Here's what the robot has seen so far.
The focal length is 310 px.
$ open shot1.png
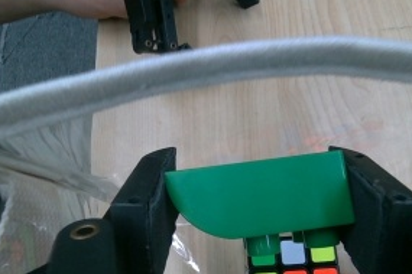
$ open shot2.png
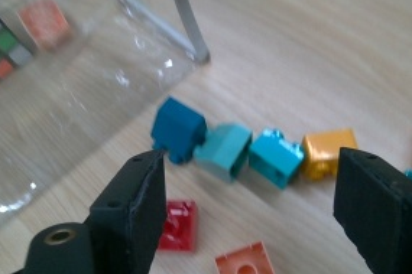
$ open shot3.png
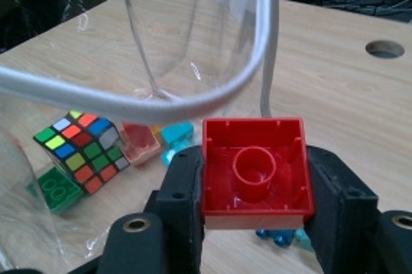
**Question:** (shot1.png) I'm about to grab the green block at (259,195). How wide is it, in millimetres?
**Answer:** About 20mm

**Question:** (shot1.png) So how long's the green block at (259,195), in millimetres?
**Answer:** About 46mm

